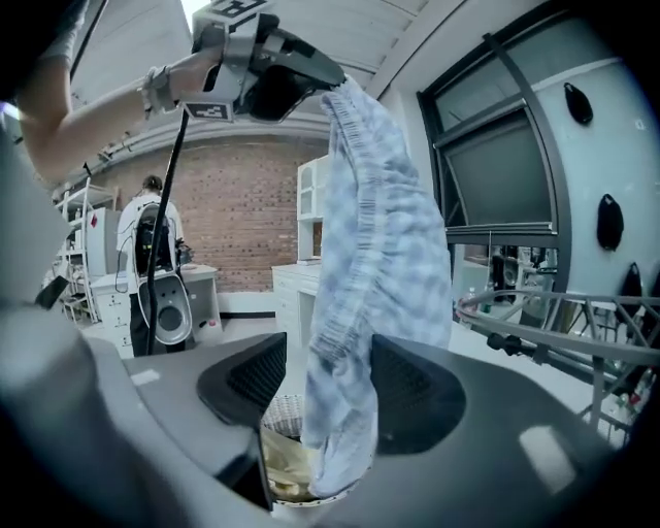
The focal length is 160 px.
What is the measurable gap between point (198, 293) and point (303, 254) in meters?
1.278

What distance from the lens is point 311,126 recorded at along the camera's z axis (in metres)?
1.618

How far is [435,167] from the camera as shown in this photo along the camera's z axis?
1074 millimetres

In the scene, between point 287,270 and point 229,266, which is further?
point 229,266

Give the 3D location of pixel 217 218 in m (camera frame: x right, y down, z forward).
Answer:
(-1.403, -0.476, 1.716)

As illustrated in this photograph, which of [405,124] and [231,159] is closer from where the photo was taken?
[405,124]

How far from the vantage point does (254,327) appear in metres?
1.653

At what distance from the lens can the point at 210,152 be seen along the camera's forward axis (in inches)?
62.77

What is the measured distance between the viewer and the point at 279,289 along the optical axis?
1.435 metres

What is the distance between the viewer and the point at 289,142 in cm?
183.5

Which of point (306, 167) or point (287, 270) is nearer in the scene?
point (287, 270)

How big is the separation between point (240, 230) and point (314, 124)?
5.307 ft

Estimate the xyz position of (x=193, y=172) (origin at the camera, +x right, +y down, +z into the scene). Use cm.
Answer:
(-180.4, -111.3, 156.6)

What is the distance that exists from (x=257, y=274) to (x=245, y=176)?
1.275 meters

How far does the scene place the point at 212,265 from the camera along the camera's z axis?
174.8 cm

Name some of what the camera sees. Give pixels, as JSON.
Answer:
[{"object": "basket", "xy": [270, 413]}, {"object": "yellowish cloth", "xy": [281, 466]}]

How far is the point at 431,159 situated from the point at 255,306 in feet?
8.264

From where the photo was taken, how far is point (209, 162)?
1.611 meters
